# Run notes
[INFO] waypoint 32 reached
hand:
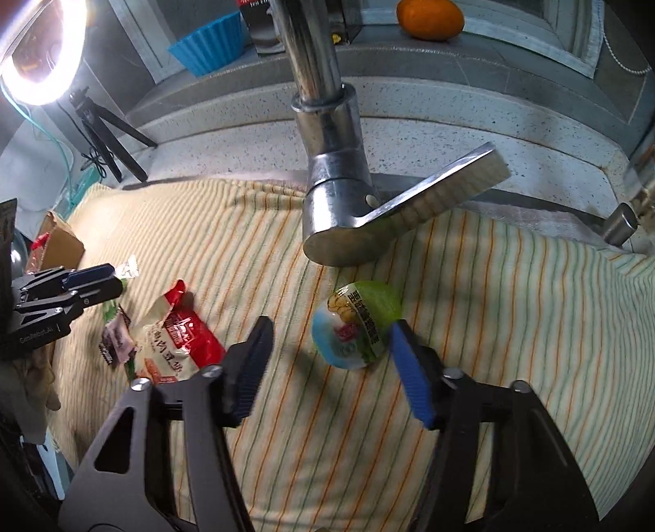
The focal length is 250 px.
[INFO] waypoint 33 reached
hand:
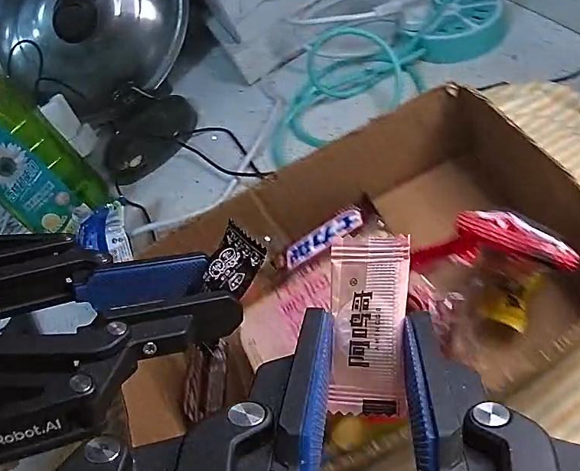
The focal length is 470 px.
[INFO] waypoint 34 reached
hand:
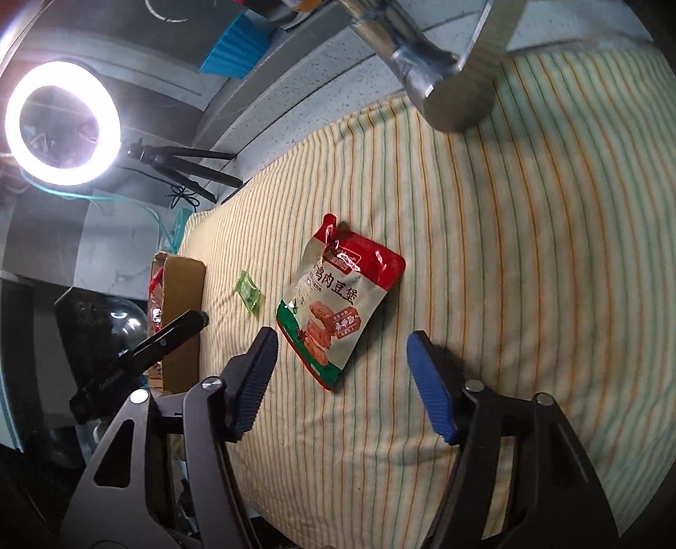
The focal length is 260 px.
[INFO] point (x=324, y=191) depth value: 194mm
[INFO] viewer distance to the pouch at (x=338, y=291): 151mm
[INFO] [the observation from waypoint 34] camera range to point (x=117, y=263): 543mm
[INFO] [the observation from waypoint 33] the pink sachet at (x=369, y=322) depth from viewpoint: 119mm
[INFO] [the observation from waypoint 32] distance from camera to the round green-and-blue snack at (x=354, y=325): 111mm
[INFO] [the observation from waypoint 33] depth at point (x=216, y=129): 509mm
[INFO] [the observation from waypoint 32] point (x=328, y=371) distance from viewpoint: 120mm
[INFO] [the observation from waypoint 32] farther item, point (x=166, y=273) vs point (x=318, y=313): point (x=166, y=273)
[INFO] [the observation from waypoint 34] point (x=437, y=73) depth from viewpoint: 92mm
